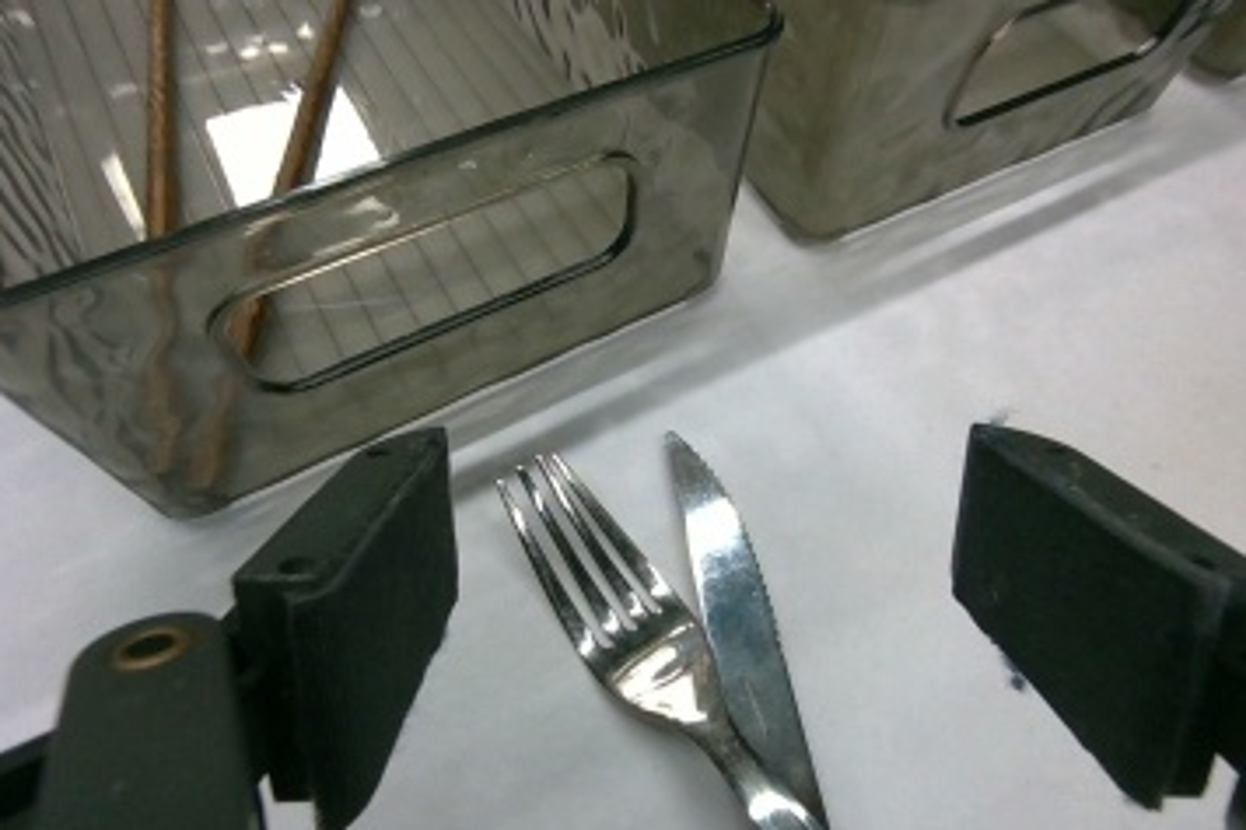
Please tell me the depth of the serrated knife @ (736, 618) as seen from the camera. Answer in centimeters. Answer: 16.3 cm
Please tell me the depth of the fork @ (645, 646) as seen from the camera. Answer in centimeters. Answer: 16.0 cm
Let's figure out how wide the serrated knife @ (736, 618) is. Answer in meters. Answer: 0.014 m
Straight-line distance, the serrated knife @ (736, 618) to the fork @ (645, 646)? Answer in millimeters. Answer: 20 mm
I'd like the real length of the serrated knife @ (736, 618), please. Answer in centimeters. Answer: 7.5 cm
